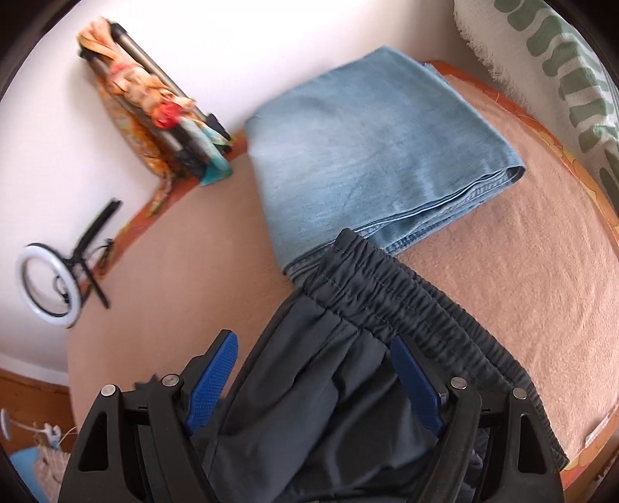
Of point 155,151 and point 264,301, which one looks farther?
point 155,151

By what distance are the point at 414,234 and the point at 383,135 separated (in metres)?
0.097

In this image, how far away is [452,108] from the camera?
0.512 ft

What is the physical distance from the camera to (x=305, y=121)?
0.685ft

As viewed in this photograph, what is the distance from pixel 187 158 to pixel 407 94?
25.3cm

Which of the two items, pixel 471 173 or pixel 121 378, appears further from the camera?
pixel 121 378

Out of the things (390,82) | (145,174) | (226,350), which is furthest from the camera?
(145,174)

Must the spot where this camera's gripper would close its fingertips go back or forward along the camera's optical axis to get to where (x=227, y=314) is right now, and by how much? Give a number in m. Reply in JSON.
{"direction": "forward", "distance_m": 0.083}

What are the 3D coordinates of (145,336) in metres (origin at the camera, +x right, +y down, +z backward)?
(-0.213, 0.089, -0.244)

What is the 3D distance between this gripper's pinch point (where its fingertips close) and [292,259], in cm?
6.2

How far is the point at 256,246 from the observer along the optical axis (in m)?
0.227

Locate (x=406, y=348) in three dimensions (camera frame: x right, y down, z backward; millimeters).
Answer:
(39, 33, -88)

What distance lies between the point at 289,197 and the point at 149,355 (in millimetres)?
251

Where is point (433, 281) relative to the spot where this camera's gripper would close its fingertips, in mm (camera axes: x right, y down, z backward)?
(92, -26, -36)

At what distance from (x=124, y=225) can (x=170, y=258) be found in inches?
7.77

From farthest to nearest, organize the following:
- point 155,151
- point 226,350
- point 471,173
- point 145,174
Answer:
point 145,174
point 155,151
point 471,173
point 226,350

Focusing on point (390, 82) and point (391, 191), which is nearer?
point (391, 191)

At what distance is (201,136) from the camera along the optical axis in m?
0.211

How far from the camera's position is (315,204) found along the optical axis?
0.572 ft

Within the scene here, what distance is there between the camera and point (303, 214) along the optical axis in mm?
175

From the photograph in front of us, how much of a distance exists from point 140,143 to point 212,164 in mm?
114

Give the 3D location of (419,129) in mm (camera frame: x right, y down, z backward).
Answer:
(95, -121, -169)

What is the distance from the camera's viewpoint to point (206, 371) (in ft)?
0.241

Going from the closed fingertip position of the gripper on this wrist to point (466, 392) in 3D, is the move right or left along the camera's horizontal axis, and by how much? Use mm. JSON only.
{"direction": "right", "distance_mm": 52}

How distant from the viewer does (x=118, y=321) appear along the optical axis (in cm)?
27.9

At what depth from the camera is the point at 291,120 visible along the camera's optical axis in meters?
0.217

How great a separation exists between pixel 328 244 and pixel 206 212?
7.49 inches
